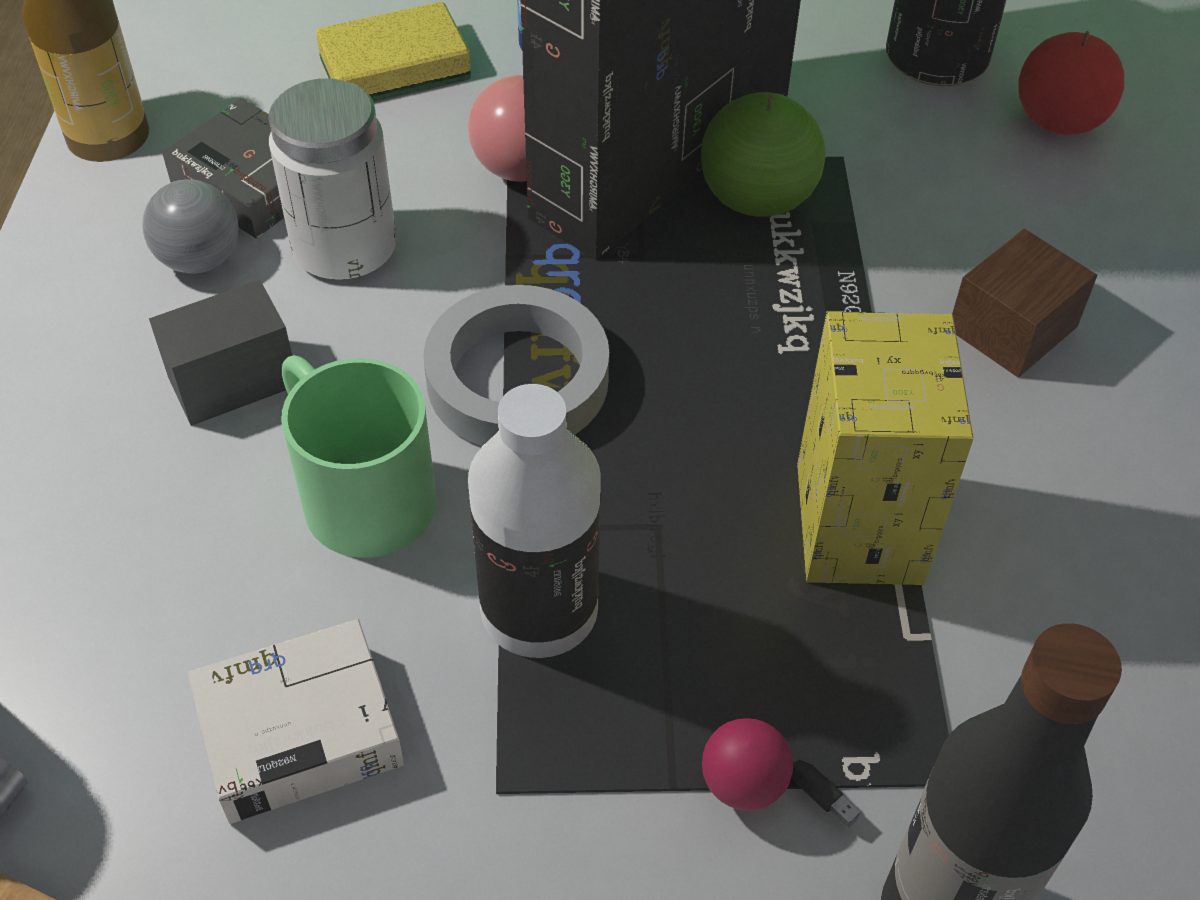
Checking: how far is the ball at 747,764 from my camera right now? around 69.5 centimeters
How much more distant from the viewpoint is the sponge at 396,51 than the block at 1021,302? around 16.5 centimeters
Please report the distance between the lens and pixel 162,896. around 69.8 centimeters
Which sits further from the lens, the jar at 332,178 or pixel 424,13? pixel 424,13
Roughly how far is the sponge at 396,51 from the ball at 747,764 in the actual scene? around 57.6 centimeters
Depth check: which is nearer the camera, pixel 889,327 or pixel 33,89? pixel 889,327
